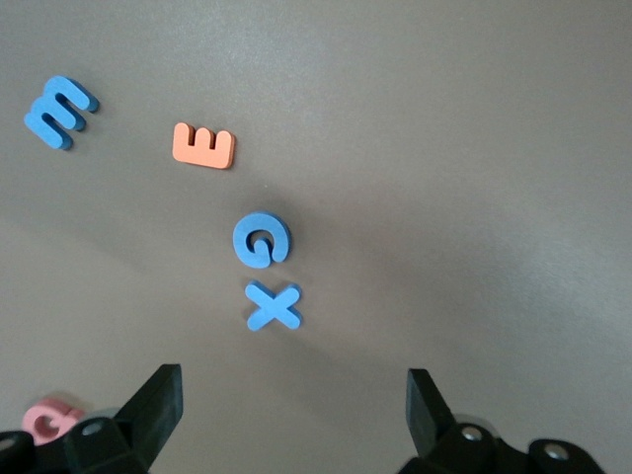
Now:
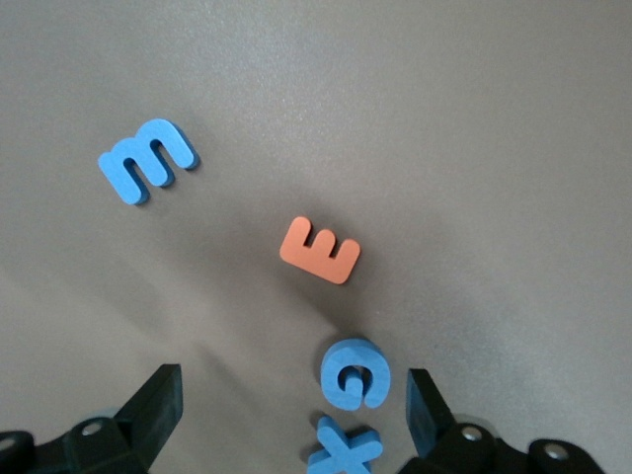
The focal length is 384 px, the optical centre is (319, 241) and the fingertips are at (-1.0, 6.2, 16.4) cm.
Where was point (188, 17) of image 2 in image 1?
out of view
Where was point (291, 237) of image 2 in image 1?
[177, 141]
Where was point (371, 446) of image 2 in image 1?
[290, 293]
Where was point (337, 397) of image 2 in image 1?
[251, 259]
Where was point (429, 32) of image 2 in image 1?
out of view
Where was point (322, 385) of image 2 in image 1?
[236, 252]
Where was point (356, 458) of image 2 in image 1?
[281, 305]
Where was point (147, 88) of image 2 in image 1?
[44, 56]
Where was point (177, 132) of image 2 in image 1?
[71, 83]
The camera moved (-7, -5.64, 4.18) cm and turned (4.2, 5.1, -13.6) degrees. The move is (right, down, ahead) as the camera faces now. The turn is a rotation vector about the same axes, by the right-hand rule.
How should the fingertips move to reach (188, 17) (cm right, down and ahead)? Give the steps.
Match in image 1: out of view, so can't triangulate
Depth by eye ≈ 15.8 cm
Right of the camera = (x - centre x) · depth / focal length = (188 - 319) · 15.8 / 384 = -5.4 cm
Down from the camera = (y - centre y) · depth / focal length = (17 - 241) · 15.8 / 384 = -9.2 cm
Offset = (right, down, depth) - fingertips = (-5.4, -9.2, 15.8) - (-1.0, 6.2, 16.4) = (-4.4, -15.4, -0.6) cm
Is that point where the fingertips would close? no
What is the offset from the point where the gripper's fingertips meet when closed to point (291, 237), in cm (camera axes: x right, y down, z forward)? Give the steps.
Match in image 1: (177, 141)
Lens distortion: small
With the camera's turn undone = (177, 141) rotated by (-4.2, -5.1, 13.6) degrees = (165, 133)
Parallax in x = 165 - 291 = -126 px
Pixels from centre = 165 - 319 = -154 px
Depth = (focal length · move right - pixels from centre · move ahead) / parallax = (384 · (-7) - (-154) · 4.18) / (-126) = (-2688 - (-643.72)) / (-126) = -2044.28 / (-126) = 16.2 cm
Right of the camera = (x - centre x) · depth / focal length = (291 - 319) · 16.2 / 384 = -1.2 cm
Down from the camera = (y - centre y) · depth / focal length = (237 - 241) · 16.2 / 384 = -0.2 cm
Offset = (right, down, depth) - fingertips = (-1.2, -0.2, 16.2) - (-1.0, 6.2, 16.4) = (-0.2, -6.4, -0.2) cm
Is that point where the fingertips would close? no
